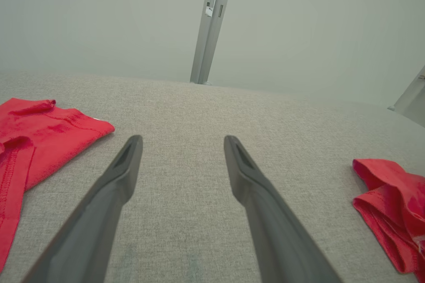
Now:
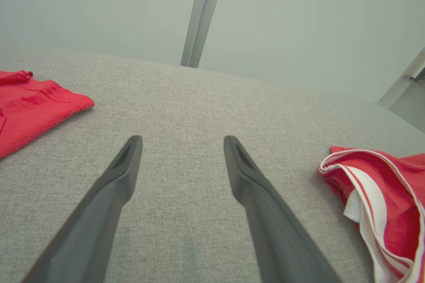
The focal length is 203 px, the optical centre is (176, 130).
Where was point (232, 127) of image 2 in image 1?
[247, 145]
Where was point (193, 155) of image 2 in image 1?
[211, 176]
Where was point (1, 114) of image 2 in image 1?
[30, 144]
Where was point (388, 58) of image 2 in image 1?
[400, 62]
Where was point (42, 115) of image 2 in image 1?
[67, 143]
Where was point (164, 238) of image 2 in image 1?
[189, 261]
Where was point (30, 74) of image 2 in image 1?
[53, 102]
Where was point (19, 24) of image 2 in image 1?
[36, 49]
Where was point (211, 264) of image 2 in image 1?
out of view
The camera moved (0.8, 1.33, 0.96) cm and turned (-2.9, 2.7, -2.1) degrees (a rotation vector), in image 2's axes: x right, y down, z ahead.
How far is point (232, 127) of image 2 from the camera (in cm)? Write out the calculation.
In image 1: (247, 145)
Lens distortion: small
With the camera's turn undone = (247, 145) rotated by (2.9, -2.7, 2.1) degrees = (236, 137)
Disparity in y = 137 − 127 = 10 px
Pixels from centre = 137 − 130 = 7 px
Depth = (focal length × move down − pixels from centre × move ahead) ÷ disparity = (203 × 1.33 − 7 × 0.96) ÷ 10 = (269.99 − 6.72) ÷ 10 = 263.27 ÷ 10 = 26.3 cm
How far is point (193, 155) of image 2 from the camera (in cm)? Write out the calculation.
In image 1: (211, 176)
Lens distortion: small
With the camera's turn undone = (211, 176) rotated by (2.9, -2.7, 2.1) degrees = (199, 166)
Disparity in y = 166 − 155 = 11 px
Pixels from centre = 166 − 130 = 36 px
Depth = (focal length × move down − pixels from centre × move ahead) ÷ disparity = (203 × 1.33 − 36 × 0.96) ÷ 11 = (269.99 − 34.56) ÷ 11 = 235.43 ÷ 11 = 21.4 cm
